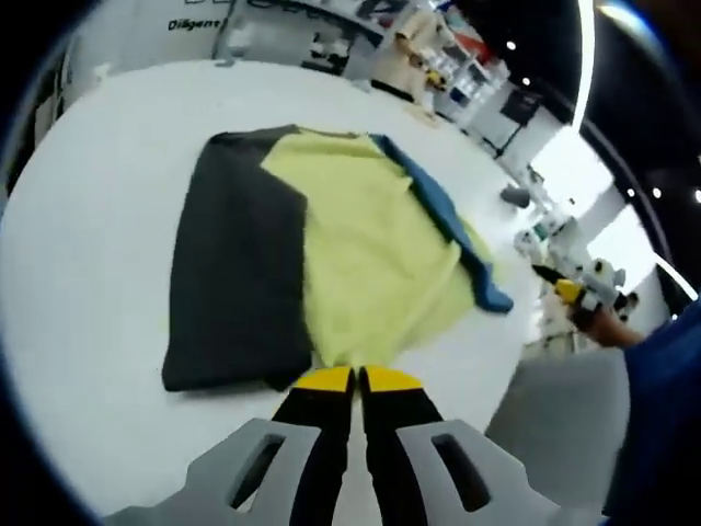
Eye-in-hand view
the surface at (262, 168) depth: 22.3 cm
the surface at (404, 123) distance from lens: 70.9 cm
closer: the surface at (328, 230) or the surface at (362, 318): the surface at (362, 318)
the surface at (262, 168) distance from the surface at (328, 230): 10.3 cm
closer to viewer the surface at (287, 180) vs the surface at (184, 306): the surface at (184, 306)
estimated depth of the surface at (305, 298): 17.2 cm
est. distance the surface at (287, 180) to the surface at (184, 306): 17.1 cm
